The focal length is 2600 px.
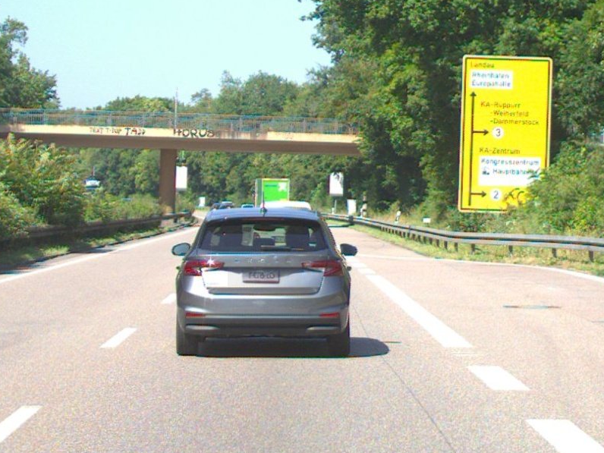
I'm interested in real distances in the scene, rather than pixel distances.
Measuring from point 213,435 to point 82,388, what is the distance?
13.3 feet

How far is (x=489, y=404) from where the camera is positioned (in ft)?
63.6

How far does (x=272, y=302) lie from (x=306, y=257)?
51 cm

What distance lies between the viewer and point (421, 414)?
18.6 metres

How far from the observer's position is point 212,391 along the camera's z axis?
20.8 metres

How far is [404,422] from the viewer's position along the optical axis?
17874 mm

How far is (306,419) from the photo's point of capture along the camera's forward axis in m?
18.3

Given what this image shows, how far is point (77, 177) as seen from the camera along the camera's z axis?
76.6 metres

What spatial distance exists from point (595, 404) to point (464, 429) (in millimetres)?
2203

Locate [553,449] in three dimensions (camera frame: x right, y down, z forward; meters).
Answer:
(1.55, 1.37, 16.02)

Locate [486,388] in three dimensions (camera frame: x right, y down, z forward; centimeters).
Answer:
(150, 130, 2115)

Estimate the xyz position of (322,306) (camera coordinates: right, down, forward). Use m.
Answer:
(0.19, 0.72, 23.76)

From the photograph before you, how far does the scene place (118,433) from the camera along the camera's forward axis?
1699cm

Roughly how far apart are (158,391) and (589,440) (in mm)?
4901

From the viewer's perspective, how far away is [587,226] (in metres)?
71.7

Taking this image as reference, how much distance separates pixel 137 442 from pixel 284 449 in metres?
1.01

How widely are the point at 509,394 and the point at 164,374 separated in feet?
11.7

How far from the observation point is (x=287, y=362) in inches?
962
